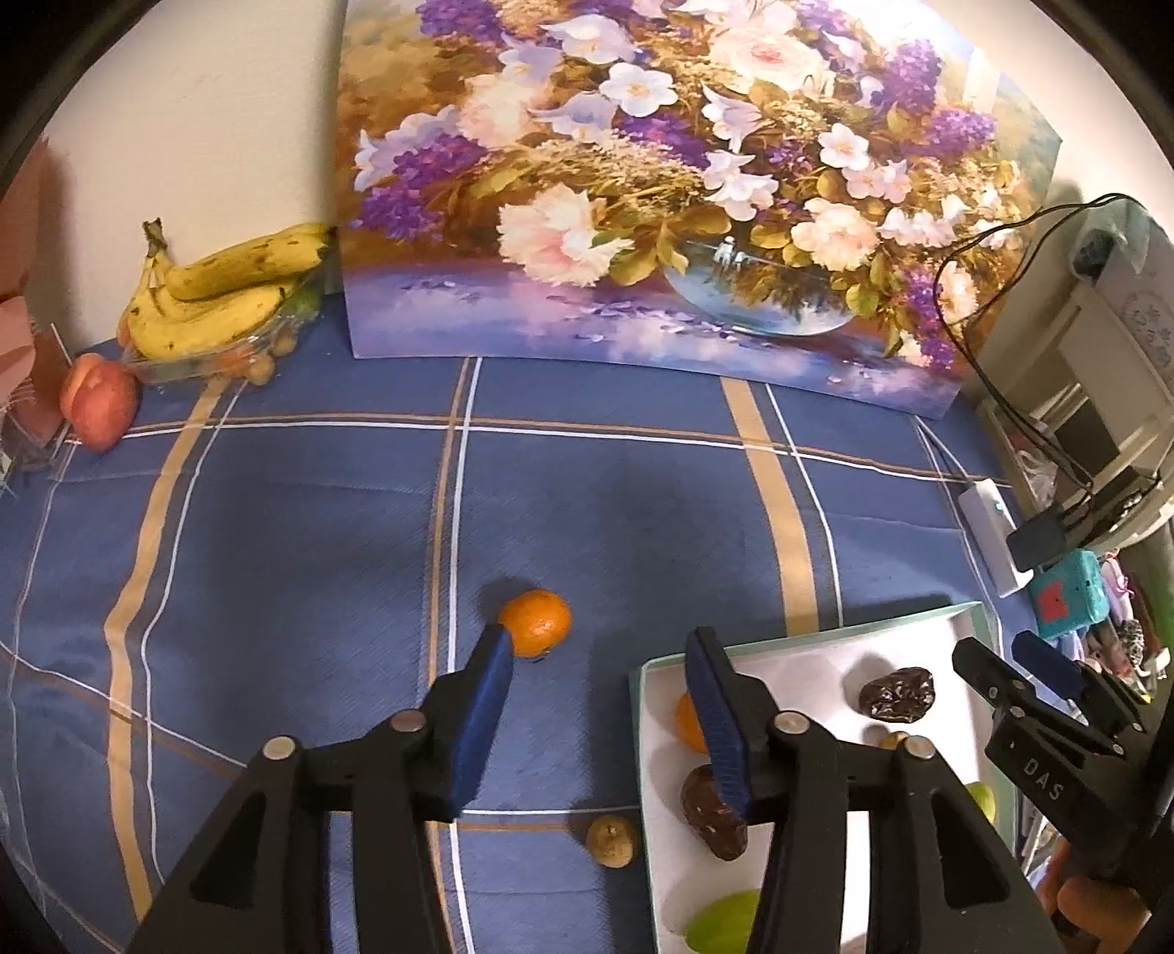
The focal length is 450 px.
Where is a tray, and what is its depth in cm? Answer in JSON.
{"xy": [813, 674], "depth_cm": 23.5}
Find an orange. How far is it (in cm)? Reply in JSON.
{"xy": [536, 617], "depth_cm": 19.9}
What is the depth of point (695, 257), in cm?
26.5
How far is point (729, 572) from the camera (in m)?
0.26
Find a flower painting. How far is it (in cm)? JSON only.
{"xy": [719, 187], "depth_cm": 22.6}
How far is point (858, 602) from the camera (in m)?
0.26
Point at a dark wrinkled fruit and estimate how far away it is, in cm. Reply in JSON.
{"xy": [723, 833], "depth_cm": 16.7}
